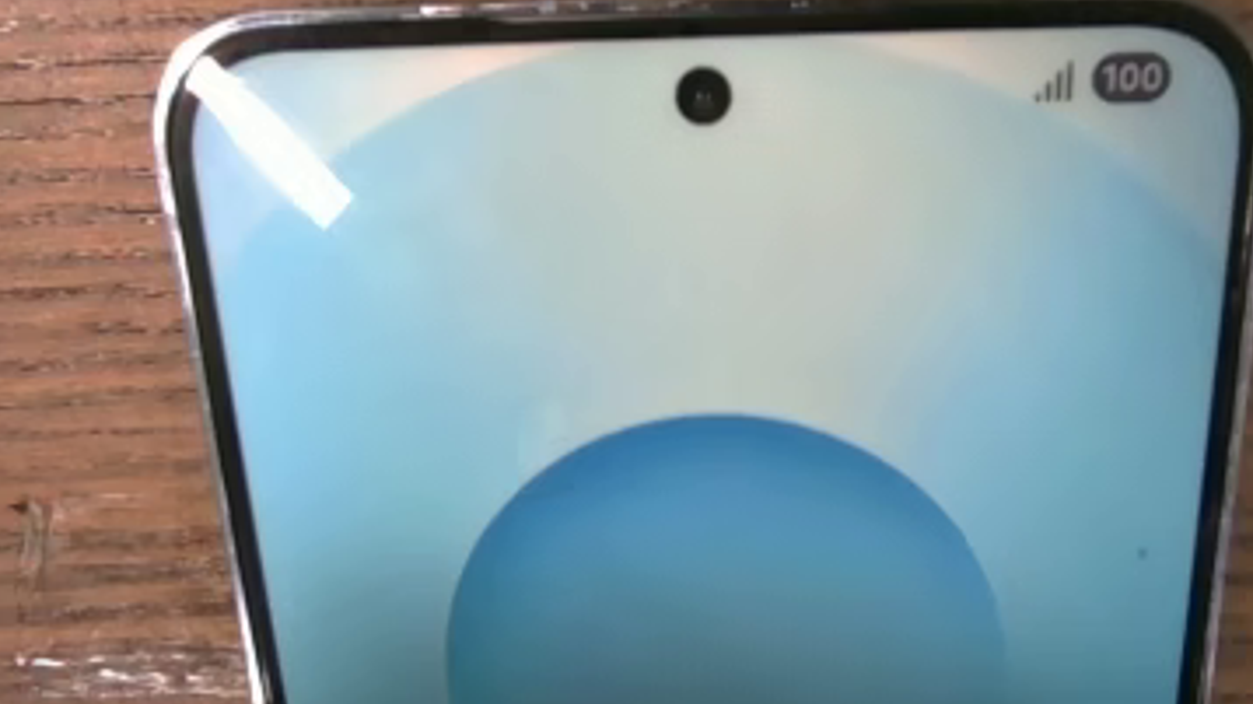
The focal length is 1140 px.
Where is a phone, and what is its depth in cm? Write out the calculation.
Pixel: (722, 302)
Edge pixels: (232, 537), (1219, 537)
Span in pixels = 1219 - 232 = 987 px
Actual span ~ 7.0 cm
Depth = focal length * actual span / span in pixels = 1140 * 7.0 / 987 = 8.1 cm
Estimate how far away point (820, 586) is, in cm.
8.0
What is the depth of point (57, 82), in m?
0.078
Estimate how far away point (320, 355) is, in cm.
7.6
